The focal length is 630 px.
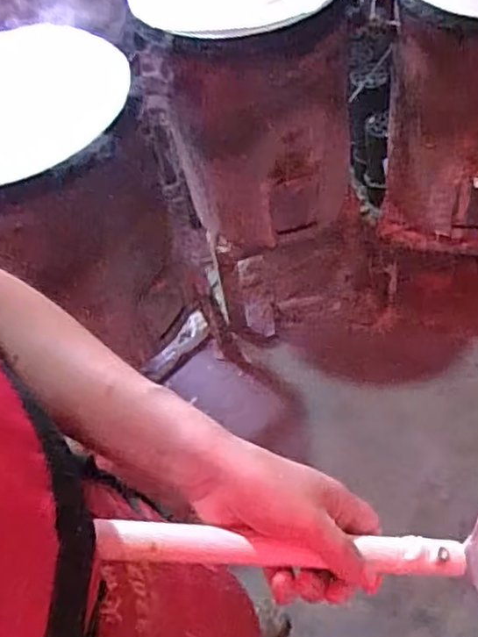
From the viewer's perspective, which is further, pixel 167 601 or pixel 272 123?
pixel 272 123

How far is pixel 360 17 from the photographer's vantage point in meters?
1.153

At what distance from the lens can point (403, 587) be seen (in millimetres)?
1211

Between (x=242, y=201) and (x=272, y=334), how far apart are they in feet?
1.429

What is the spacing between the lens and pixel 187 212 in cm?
176.0

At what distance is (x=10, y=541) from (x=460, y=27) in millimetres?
1041

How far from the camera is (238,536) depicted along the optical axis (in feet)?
1.236

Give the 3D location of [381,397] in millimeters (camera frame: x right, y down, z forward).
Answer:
(341, 189, 1497)

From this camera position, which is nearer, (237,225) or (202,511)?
(202,511)

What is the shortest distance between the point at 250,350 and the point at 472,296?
0.568 meters

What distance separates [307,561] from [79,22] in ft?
2.524

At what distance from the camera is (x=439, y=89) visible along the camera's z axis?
118.6cm

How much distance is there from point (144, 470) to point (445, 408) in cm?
119.8

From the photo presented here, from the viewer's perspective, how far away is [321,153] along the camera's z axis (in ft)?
3.874

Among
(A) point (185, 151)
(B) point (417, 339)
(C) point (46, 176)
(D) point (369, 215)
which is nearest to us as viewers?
(C) point (46, 176)

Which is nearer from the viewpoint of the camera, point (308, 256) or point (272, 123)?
point (272, 123)

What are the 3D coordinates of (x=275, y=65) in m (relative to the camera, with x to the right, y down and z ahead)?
(0.061, -0.418, 1.028)

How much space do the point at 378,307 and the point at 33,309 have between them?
126.4 centimetres

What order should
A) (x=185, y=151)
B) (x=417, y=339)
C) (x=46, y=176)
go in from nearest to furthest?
(x=46, y=176)
(x=185, y=151)
(x=417, y=339)

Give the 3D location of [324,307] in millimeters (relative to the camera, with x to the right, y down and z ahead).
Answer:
(223, -29, 1621)

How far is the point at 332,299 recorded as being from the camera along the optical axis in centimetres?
162.2

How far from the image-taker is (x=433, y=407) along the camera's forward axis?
57.60 inches

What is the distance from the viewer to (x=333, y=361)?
1.553 metres
